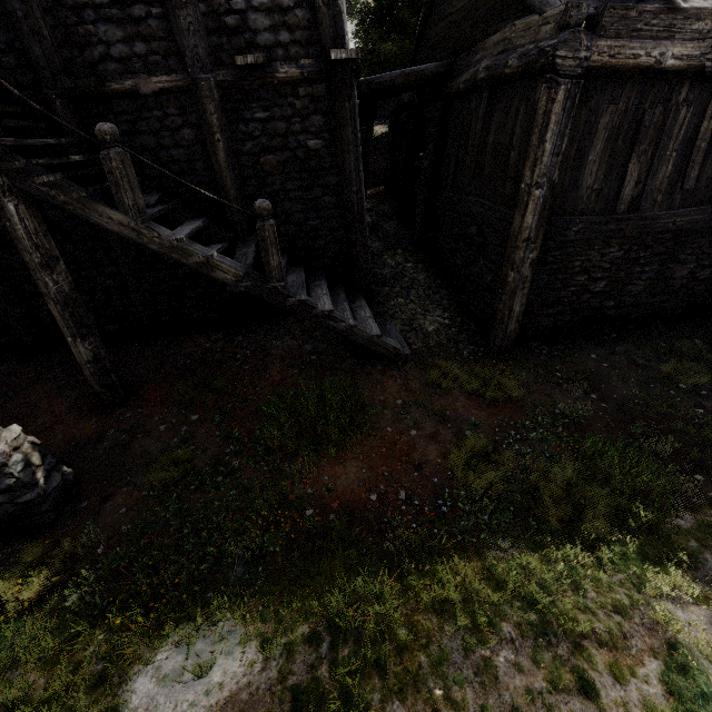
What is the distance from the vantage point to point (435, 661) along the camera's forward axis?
3281 millimetres

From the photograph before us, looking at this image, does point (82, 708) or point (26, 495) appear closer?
point (82, 708)

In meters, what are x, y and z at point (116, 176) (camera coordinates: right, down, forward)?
(-3.41, -2.55, 5.06)

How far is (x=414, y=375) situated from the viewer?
7074mm

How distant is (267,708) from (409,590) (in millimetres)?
1634

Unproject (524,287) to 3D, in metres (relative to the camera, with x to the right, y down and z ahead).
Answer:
(3.20, -1.30, 6.75)

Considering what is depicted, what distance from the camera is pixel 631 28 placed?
526cm

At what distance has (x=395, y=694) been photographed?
3107 millimetres

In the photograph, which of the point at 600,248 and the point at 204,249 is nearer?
the point at 204,249

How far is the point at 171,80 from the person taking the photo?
622 cm

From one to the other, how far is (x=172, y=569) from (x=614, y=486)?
556cm

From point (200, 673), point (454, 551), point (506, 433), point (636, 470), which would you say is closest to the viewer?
point (200, 673)

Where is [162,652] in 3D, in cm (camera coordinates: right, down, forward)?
(-188, 289, 347)

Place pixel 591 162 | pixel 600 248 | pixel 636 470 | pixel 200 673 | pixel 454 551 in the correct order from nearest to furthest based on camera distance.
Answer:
pixel 200 673 → pixel 454 551 → pixel 636 470 → pixel 591 162 → pixel 600 248

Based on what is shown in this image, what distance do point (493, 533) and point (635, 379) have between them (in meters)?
4.50

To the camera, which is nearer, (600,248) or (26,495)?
(26,495)

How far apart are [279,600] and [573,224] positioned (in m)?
7.49

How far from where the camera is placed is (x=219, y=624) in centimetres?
366

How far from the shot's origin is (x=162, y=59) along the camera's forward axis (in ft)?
20.1

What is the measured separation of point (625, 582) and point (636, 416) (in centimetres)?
312

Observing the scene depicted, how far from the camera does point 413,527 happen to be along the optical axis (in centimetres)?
449

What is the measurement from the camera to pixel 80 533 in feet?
15.3

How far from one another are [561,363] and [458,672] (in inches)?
225
